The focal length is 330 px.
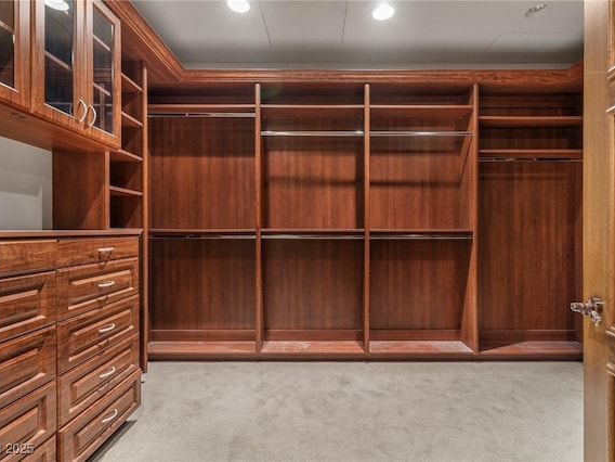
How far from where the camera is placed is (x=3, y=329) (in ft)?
3.87

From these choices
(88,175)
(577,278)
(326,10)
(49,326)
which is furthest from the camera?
(577,278)

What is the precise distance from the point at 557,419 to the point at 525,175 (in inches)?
81.8

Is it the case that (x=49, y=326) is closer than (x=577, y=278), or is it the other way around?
(x=49, y=326)

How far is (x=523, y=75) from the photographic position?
107 inches

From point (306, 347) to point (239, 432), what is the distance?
110 cm

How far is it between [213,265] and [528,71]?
10.8 feet

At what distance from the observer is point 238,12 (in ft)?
8.05

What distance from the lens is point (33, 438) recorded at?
4.24 ft

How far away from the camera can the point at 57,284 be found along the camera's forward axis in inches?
55.3

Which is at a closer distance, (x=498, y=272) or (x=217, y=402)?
(x=217, y=402)

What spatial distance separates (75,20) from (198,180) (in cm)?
162

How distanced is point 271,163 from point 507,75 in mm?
2198

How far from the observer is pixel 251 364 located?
279cm

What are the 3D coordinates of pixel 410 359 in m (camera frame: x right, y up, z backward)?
(0.91, -1.12, -2.81)

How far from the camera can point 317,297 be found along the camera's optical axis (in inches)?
123

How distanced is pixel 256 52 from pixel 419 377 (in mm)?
3115

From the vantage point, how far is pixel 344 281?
3112mm

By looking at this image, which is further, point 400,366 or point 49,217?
point 400,366

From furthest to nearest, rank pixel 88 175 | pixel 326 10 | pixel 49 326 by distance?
1. pixel 326 10
2. pixel 88 175
3. pixel 49 326

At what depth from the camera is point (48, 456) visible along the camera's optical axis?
1360 millimetres

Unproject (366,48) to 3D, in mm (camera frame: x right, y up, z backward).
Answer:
(530, 1626, -2884)

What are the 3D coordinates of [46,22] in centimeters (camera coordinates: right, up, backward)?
(-111, 89, -143)
